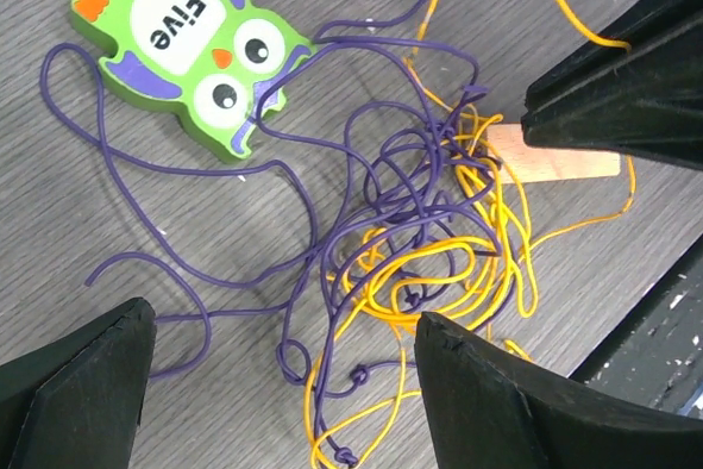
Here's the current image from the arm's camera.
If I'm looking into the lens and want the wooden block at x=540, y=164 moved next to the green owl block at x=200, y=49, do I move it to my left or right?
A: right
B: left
A
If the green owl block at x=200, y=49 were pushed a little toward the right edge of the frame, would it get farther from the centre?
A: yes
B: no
B
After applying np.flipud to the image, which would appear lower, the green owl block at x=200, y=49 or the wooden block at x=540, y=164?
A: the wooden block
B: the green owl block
B
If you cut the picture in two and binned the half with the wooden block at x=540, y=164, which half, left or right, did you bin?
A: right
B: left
A
